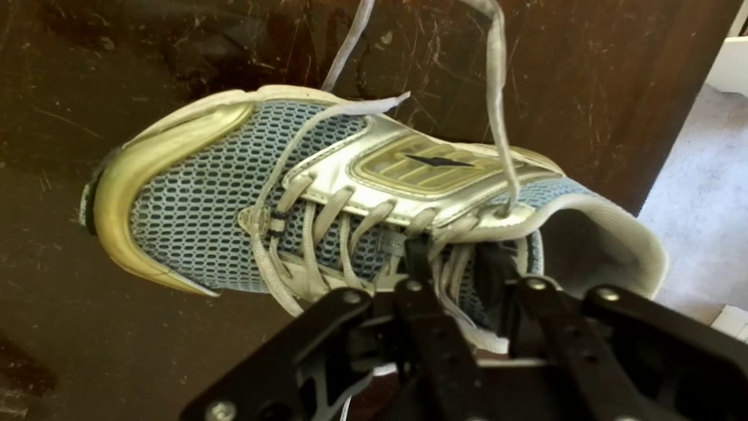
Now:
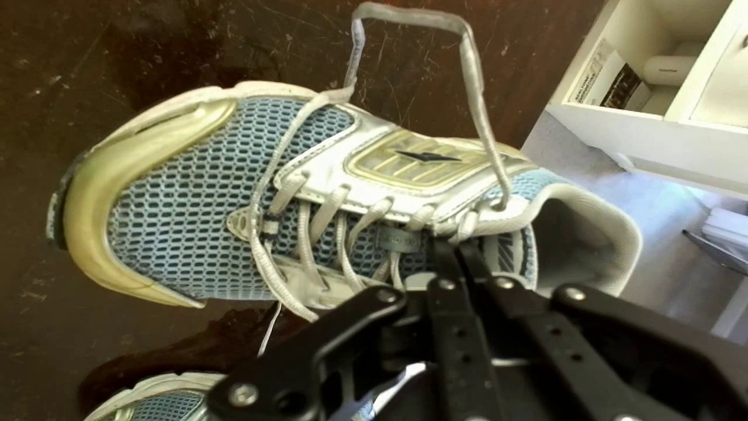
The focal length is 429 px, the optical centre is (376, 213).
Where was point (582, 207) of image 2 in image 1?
moved
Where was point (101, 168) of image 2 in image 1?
moved
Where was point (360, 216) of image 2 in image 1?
moved
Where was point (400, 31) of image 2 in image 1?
out of view
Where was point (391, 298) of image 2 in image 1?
on the gripper
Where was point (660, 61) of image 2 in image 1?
out of view
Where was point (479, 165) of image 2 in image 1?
moved
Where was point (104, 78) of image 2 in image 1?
[33, 88]
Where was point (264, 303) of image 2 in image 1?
hidden
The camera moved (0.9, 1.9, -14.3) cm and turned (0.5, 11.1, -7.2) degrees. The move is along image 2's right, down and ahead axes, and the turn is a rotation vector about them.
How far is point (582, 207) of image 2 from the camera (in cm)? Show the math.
Match in image 1: it moved, so can't triangulate
Depth by eye ≈ 17.9 cm
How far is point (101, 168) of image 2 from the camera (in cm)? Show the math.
Match in image 1: it moved, so can't triangulate
Depth by eye ≈ 15.4 cm
